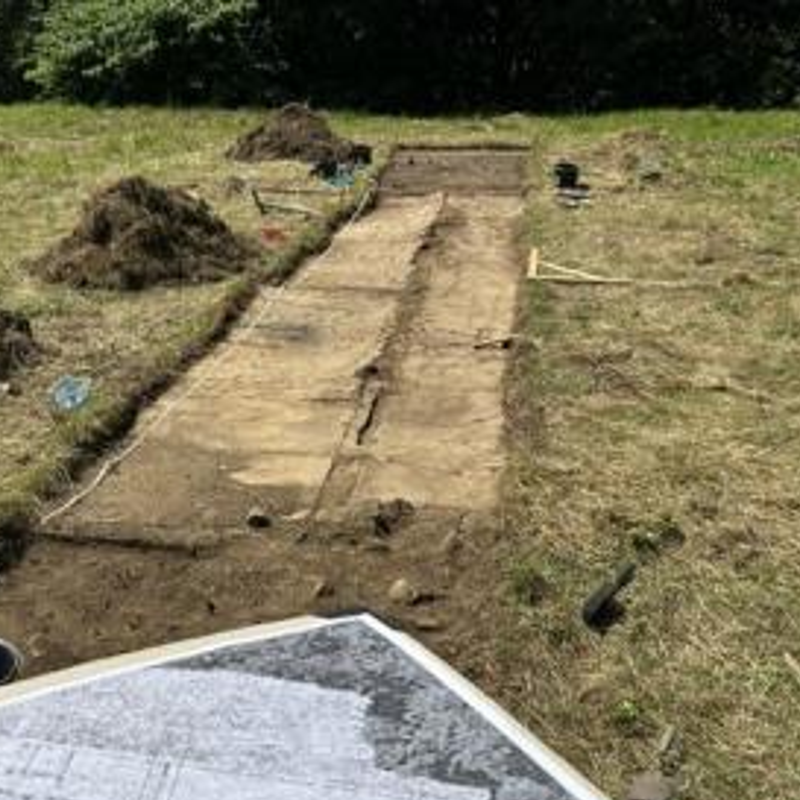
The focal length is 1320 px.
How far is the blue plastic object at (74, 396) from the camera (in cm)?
655.5
